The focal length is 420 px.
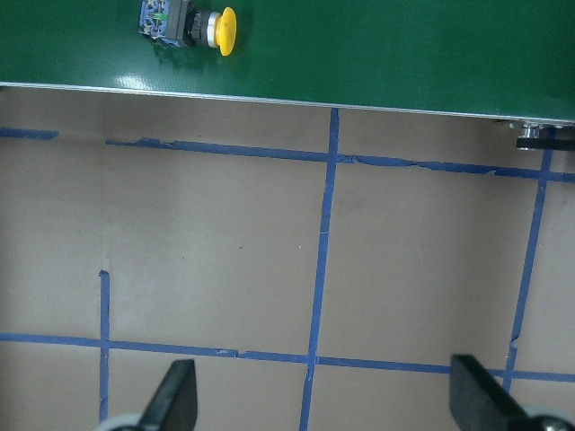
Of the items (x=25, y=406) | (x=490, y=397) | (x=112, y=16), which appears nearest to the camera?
(x=490, y=397)

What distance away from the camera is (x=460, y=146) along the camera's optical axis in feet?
1.51

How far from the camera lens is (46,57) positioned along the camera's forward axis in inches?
14.77

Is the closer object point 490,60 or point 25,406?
point 490,60

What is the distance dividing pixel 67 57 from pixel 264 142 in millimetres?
201

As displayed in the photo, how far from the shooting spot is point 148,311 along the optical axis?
0.49m

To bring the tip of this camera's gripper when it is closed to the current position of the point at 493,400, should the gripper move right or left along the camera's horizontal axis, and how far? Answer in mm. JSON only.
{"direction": "right", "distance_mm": 44}

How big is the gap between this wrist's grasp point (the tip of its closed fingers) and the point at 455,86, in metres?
0.32

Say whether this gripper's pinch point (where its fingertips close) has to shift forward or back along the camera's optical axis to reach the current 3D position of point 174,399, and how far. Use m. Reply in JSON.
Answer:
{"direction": "back", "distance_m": 0.040}

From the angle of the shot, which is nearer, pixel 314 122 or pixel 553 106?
pixel 553 106

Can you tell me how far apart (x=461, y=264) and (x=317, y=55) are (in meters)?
0.28

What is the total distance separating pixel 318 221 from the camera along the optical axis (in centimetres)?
47.2

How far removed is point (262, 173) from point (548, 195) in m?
0.32

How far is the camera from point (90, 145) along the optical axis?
45.8 cm

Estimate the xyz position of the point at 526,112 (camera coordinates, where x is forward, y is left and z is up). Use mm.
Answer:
(384, -218, 95)

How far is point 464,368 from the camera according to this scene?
0.13 m

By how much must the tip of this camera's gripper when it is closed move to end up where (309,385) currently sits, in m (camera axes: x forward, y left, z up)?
(0.342, -0.012, -0.147)

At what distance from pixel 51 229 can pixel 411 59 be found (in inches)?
16.60

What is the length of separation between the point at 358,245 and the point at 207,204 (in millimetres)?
176

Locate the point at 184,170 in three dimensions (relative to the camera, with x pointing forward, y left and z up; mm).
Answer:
(462, 116, 50)

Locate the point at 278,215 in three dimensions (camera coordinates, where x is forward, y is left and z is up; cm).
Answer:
(47.1, 1.3, 0.0)

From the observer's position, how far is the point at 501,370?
1.640 ft

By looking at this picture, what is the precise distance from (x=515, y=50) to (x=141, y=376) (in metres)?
0.53

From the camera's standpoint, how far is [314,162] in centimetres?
46.2

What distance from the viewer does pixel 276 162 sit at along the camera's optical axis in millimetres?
461

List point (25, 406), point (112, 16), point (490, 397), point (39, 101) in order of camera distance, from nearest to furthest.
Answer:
point (490, 397), point (112, 16), point (39, 101), point (25, 406)

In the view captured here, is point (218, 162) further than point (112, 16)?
Yes
